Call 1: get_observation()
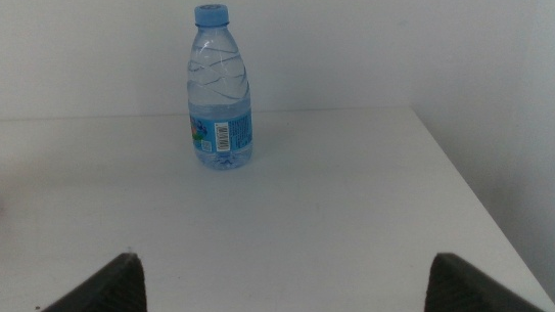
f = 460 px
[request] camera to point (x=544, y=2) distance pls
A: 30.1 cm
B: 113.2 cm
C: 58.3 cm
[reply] C
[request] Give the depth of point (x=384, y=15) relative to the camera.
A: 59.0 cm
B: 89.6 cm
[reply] A
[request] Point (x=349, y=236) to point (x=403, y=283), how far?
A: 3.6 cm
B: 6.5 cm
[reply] B
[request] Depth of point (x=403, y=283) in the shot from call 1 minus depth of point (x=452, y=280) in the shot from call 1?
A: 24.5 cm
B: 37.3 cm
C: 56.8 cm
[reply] A
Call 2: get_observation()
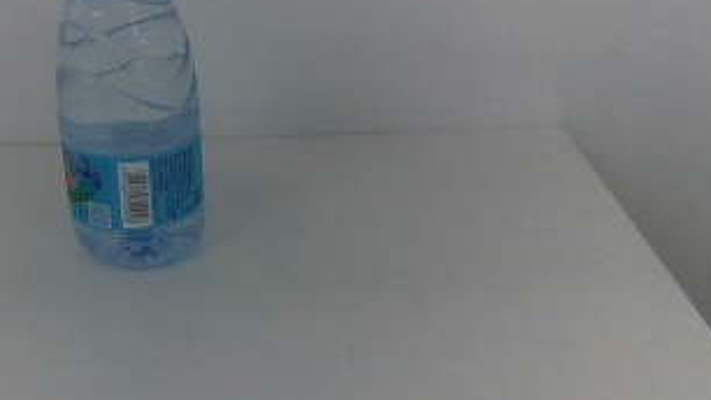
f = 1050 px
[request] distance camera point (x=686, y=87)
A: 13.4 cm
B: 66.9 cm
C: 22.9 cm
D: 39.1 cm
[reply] B
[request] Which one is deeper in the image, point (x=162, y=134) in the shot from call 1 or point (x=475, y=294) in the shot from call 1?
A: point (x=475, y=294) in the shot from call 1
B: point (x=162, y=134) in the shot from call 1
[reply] B
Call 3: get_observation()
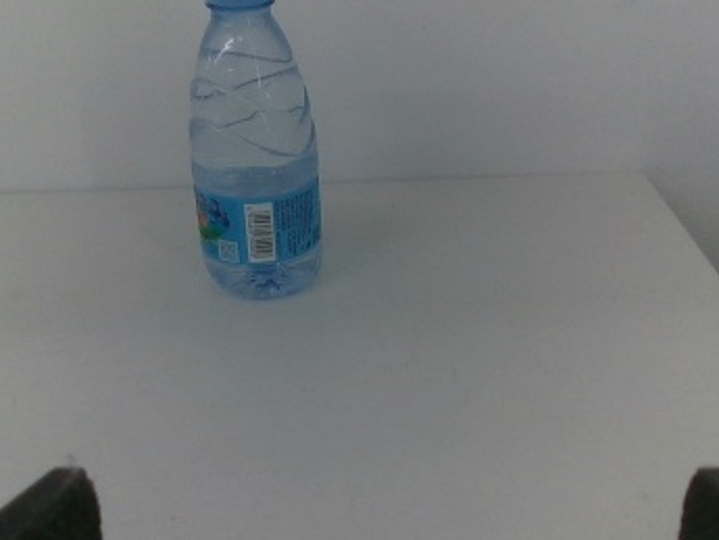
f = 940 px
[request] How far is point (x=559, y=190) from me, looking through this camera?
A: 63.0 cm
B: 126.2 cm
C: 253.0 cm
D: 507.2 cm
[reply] A
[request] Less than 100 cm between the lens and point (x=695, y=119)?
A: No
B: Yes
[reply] B
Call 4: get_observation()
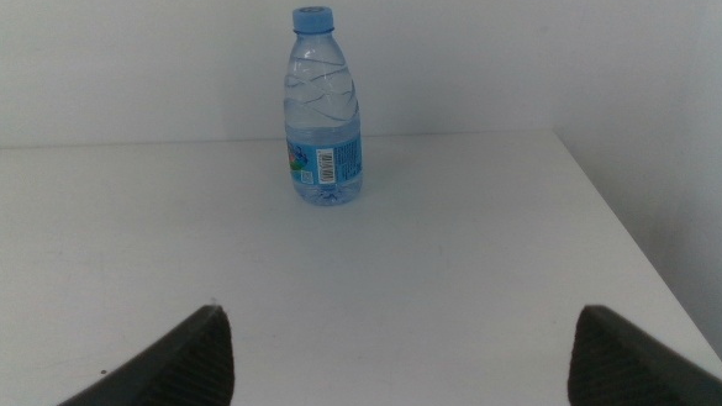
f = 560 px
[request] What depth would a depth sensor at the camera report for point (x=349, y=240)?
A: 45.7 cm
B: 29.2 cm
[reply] A
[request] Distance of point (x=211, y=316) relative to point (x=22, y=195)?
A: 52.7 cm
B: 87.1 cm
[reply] A
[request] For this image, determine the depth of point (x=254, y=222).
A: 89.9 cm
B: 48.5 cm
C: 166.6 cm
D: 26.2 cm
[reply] B
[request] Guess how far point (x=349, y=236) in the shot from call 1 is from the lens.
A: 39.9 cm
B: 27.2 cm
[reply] A
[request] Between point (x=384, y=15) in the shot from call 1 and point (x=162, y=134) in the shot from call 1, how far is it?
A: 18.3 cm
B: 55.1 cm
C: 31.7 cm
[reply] C
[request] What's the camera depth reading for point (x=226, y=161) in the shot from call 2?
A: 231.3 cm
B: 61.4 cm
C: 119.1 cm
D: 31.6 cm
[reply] B
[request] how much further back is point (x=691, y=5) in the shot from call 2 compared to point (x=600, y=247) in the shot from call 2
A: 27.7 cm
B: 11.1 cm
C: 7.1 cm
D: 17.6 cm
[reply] B
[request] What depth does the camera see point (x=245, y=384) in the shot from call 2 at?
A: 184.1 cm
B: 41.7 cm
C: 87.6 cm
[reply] B
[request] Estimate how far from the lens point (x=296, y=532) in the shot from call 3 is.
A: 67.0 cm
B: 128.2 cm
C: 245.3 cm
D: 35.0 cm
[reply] D
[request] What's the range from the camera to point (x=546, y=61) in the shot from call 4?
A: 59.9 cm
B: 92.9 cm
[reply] A
